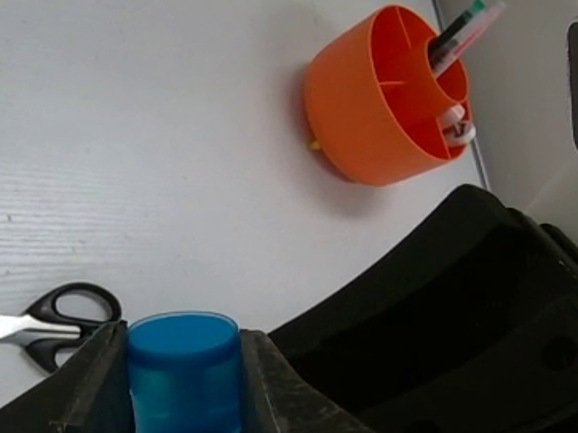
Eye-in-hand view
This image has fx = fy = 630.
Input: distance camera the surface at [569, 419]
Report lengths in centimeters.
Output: 12.5
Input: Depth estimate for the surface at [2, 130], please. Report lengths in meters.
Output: 0.378
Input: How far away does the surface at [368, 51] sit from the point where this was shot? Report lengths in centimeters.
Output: 53.5
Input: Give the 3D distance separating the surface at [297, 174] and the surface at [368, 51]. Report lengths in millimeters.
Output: 118
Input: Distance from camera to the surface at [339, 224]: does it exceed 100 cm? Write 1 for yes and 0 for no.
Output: 0
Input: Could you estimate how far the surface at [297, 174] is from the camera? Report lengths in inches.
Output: 22.5
